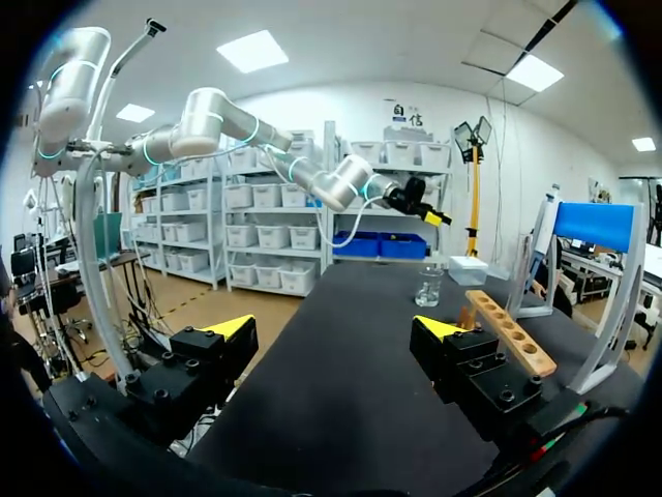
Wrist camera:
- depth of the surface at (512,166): 2.0 m.
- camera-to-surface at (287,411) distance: 0.2 m.
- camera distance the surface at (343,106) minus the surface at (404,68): 0.5 m.
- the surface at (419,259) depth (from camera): 1.9 m.
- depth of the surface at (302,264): 2.3 m.
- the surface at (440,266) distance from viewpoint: 2.1 m.
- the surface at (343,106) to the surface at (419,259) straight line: 2.0 m.
